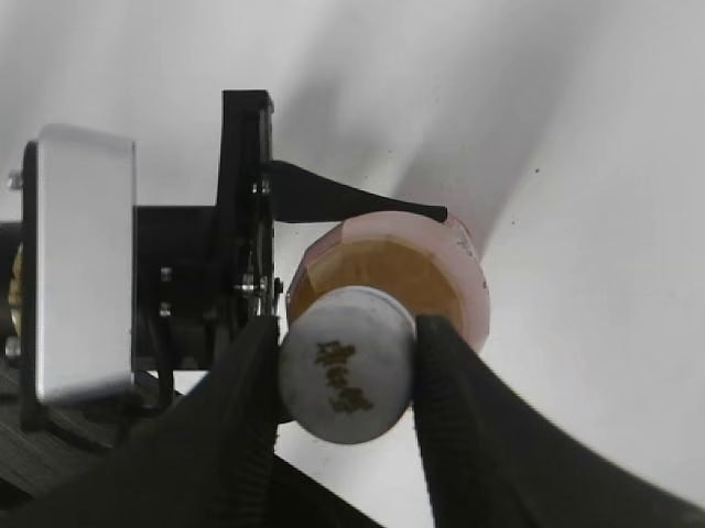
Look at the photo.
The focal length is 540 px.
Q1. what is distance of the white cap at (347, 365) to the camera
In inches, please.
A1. 4.1 in

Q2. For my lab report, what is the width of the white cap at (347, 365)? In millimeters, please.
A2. 26 mm

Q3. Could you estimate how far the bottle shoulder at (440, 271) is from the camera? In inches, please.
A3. 5.8 in

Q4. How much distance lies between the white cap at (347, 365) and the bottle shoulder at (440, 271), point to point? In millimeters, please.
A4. 52 mm

